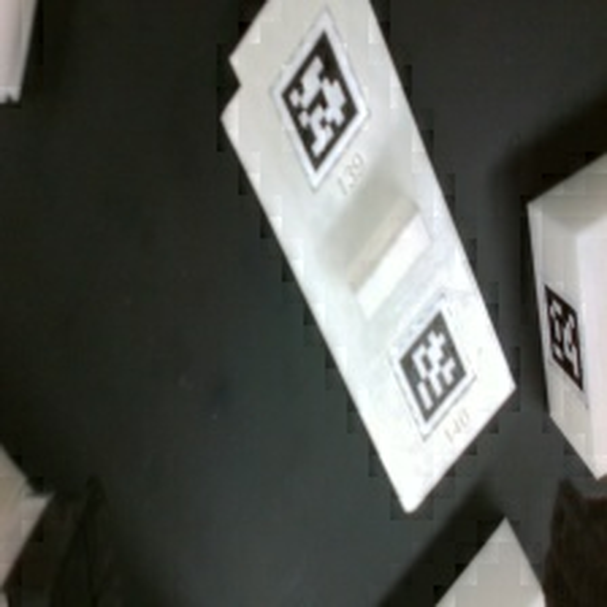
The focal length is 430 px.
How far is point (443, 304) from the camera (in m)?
0.168
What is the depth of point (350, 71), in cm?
15.0
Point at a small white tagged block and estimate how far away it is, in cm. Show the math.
Position in the image: (321, 126)
Endpoints: (294, 273), (448, 213)
Size in the image = √((448 - 294)² + (273 - 213)²) = 165 px
Real size ≈ 6.0 cm
Distance = focal length · real size / size in the image = 430 · 6.0 / 165 = 15.6 cm
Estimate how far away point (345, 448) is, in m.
0.190
